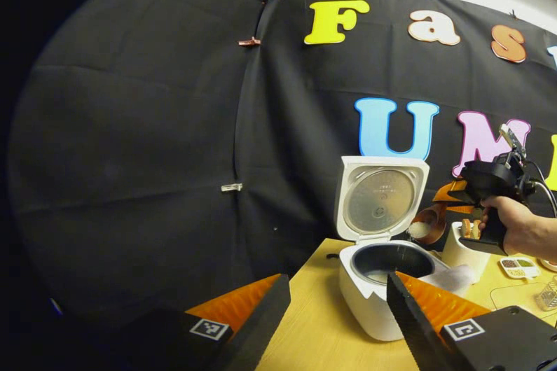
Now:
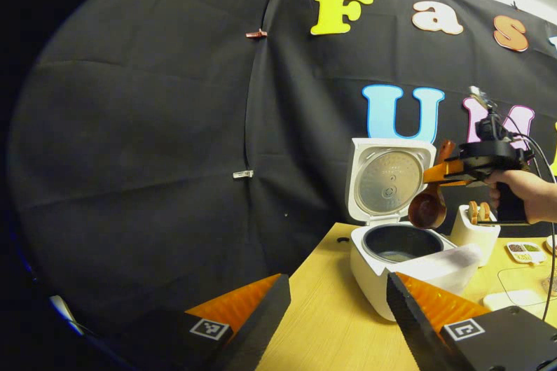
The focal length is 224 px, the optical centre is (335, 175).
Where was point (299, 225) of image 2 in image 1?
[288, 240]
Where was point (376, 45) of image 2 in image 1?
[371, 55]
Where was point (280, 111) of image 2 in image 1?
[271, 123]
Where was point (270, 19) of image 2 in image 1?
[264, 27]
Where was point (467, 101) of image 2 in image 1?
[462, 115]
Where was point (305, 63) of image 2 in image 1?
[297, 73]
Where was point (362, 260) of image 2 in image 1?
[350, 280]
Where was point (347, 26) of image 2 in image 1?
[341, 36]
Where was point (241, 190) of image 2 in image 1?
[229, 203]
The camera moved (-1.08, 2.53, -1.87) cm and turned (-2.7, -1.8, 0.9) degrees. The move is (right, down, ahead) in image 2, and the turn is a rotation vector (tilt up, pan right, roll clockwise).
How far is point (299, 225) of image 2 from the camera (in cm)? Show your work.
In image 1: (288, 240)
Lens distortion: too large to triangulate
Depth ≈ 103.6 cm
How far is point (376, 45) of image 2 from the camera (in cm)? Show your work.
In image 1: (371, 55)
Lens distortion: too large to triangulate
Depth ≈ 79.3 cm
